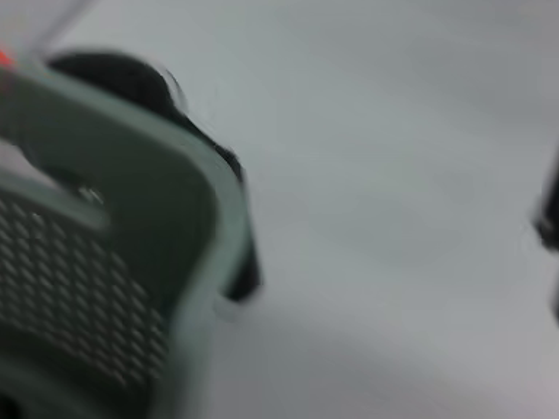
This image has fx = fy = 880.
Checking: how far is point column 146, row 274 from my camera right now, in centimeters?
Relative to the camera, point column 146, row 274 sits at a depth of 35.8 cm.
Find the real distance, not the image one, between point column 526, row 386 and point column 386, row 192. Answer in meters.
Point column 526, row 386 and point column 386, row 192 are 0.146 m apart.
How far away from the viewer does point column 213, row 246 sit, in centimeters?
The distance between the lens and point column 213, row 246 is 27.3 cm.
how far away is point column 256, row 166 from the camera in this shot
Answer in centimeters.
In camera coordinates, point column 256, row 166 has a depth of 57.3 cm.
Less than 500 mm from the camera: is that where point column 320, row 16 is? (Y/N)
N.
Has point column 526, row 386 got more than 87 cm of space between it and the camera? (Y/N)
N.
